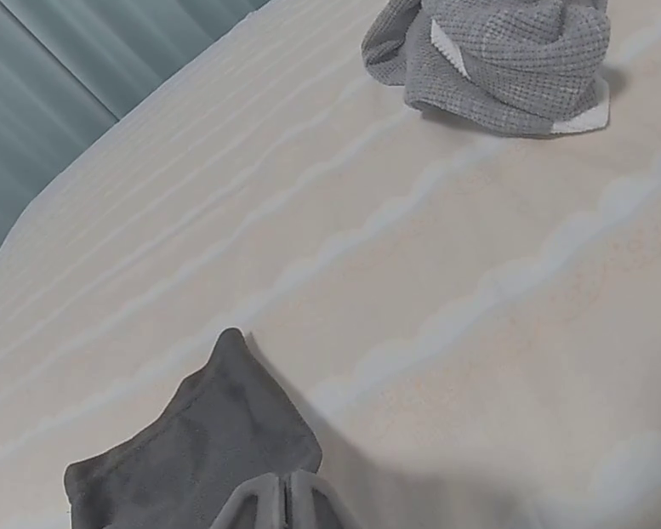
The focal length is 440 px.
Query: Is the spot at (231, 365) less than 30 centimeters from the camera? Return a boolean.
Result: True
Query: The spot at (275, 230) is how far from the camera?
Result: About 27.1 centimeters.
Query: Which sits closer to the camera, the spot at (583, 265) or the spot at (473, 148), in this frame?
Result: The spot at (583, 265).
